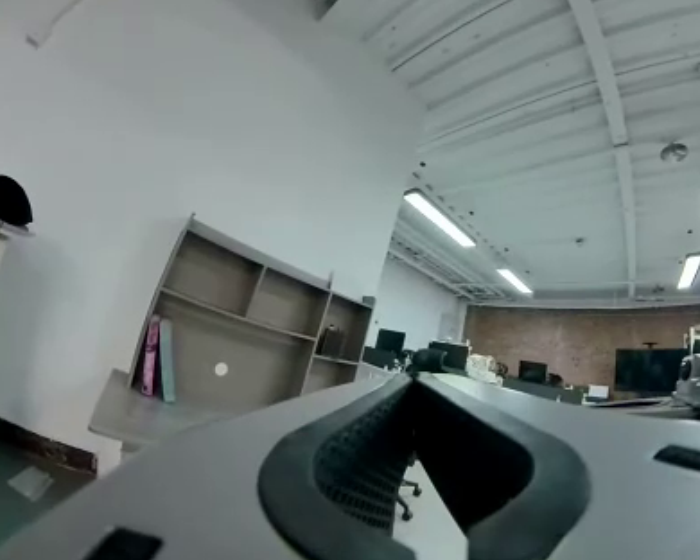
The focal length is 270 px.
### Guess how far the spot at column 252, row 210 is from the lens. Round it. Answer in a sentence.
Along the camera's viewing axis, the spot at column 252, row 210 is 1.1 meters out.

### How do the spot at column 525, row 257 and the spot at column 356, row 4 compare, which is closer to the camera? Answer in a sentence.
Of the spot at column 525, row 257 and the spot at column 356, row 4, the shallower in depth is the spot at column 356, row 4.

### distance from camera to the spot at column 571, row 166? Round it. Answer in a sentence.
Looking through the camera, the spot at column 571, row 166 is about 1.8 meters away.

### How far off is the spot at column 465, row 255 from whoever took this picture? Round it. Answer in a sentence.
From the viewpoint of this photo, the spot at column 465, row 255 is 4.1 meters away.

